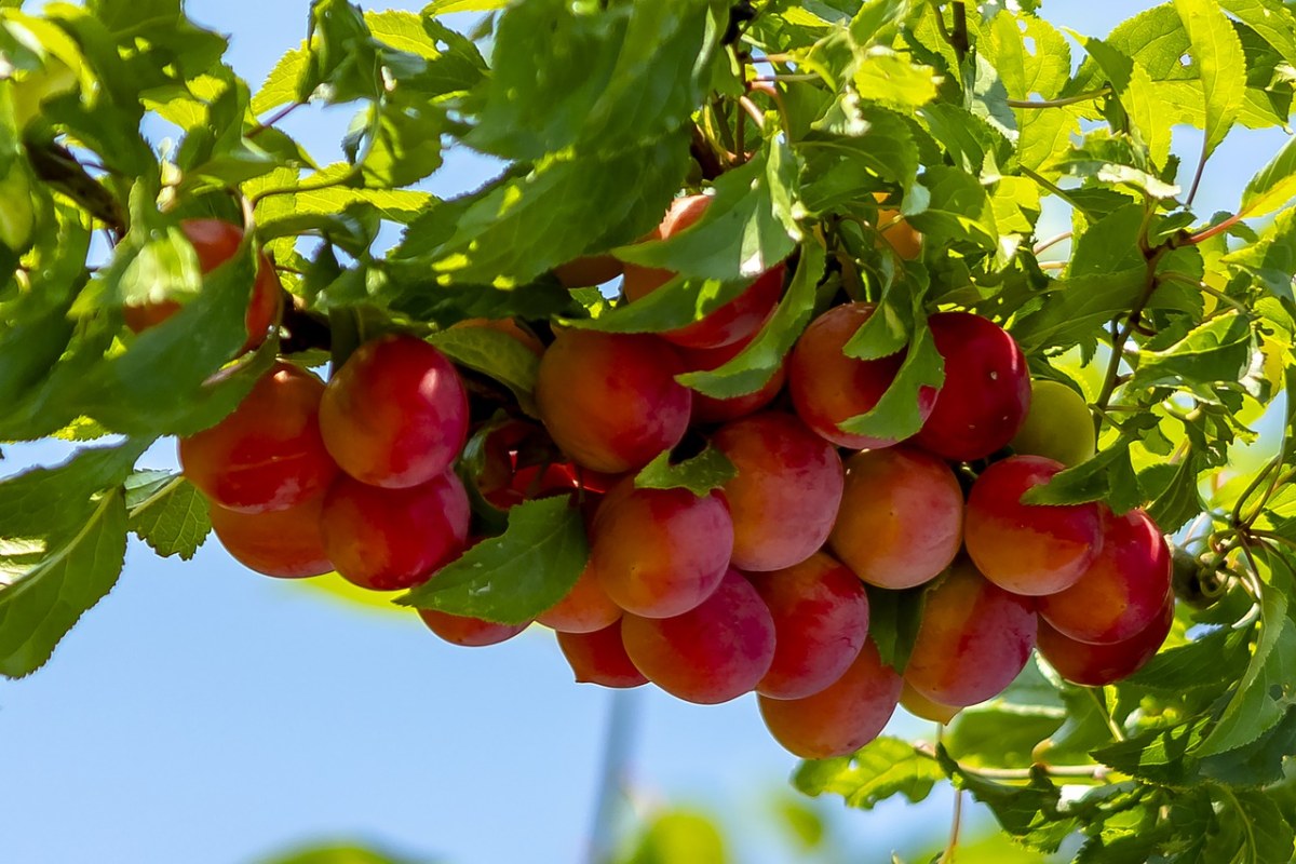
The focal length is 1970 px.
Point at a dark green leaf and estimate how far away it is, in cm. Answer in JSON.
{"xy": [512, 567], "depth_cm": 36.3}
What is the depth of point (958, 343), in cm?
40.2
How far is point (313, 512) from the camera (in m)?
0.385
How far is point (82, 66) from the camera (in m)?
0.337
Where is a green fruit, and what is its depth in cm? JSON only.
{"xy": [1056, 426], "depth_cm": 43.2}
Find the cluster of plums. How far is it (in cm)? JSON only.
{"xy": [732, 538], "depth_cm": 38.6}
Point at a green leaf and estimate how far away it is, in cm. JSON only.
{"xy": [547, 215], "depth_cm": 33.5}
